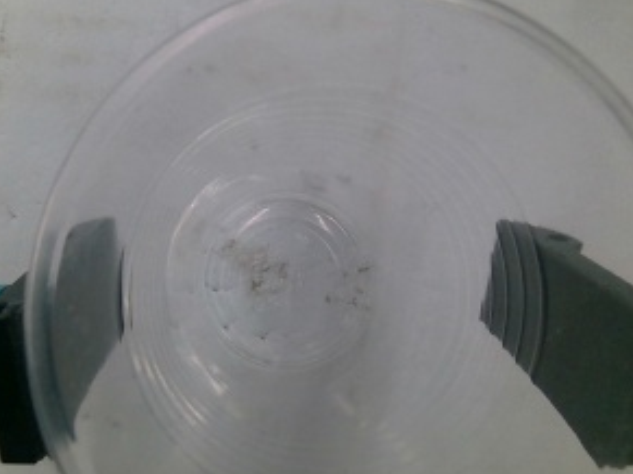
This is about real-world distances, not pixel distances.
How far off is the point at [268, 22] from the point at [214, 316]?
Approximately 3.6 inches.
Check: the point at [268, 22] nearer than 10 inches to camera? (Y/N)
Y.
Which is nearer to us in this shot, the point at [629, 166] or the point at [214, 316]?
The point at [214, 316].
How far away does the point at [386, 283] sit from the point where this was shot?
Approximately 5.7 inches.
